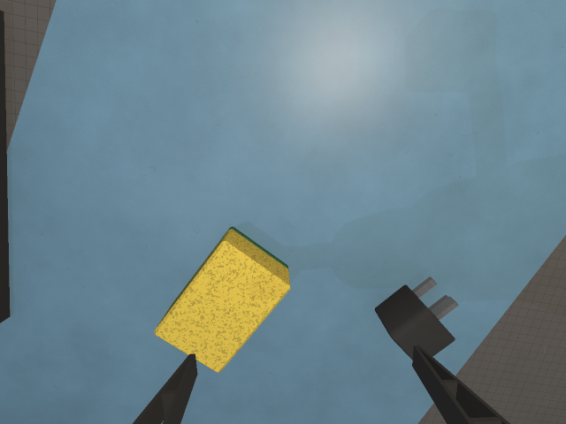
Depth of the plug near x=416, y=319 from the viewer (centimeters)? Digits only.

20.6

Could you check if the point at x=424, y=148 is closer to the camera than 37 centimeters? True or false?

true

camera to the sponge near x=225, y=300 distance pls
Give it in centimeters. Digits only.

20.1

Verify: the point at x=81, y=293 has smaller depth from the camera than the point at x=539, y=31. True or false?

false

